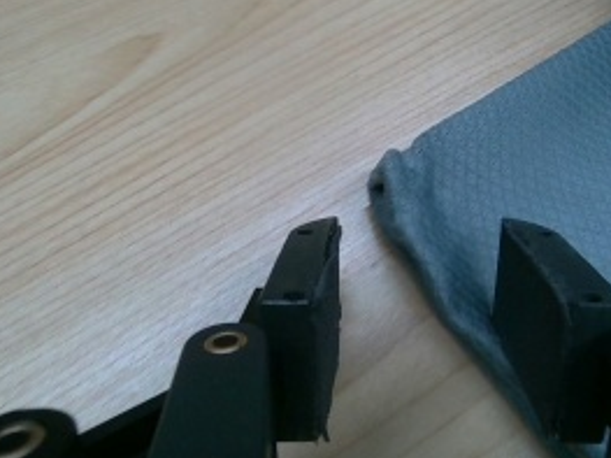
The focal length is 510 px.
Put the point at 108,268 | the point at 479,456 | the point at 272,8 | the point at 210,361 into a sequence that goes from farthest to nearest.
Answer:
the point at 272,8
the point at 108,268
the point at 479,456
the point at 210,361

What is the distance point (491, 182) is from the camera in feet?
0.338

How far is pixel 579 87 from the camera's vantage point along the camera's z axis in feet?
0.415

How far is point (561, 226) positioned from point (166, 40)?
0.119 meters

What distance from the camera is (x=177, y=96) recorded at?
141 mm

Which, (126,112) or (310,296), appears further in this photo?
(126,112)

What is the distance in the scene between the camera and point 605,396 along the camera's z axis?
2.64 inches

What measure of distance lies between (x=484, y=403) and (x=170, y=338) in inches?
2.65

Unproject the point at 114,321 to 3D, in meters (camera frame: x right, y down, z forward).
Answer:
(-0.040, 0.020, 0.114)

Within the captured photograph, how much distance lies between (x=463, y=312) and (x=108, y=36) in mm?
126

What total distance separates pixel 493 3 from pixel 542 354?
0.121m

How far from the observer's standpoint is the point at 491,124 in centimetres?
11.2

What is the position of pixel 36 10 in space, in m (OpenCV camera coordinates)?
(-0.078, -0.064, 0.159)

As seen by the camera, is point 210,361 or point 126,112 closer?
point 210,361

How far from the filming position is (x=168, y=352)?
0.110 meters

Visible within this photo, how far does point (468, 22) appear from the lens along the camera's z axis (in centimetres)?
14.7

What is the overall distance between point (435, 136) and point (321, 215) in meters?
0.033

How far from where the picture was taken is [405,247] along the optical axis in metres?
0.106

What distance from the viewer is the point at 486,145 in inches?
4.27

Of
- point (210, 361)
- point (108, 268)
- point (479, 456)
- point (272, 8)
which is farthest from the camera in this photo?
point (272, 8)

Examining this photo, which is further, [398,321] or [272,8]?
[272,8]

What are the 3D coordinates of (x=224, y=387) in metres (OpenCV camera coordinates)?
(-0.009, 0.019, 0.062)

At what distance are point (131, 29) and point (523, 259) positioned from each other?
0.427 feet
